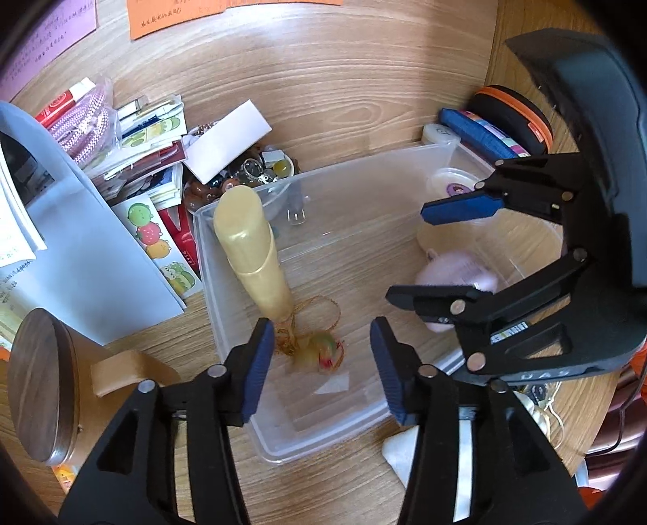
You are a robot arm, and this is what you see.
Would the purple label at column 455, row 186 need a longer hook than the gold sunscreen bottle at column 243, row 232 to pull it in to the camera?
Yes.
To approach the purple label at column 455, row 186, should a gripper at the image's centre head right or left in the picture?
Right.
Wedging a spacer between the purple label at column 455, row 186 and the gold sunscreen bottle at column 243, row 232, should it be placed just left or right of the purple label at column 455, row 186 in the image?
Left.
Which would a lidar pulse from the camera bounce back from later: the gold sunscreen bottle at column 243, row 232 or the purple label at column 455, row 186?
The purple label.
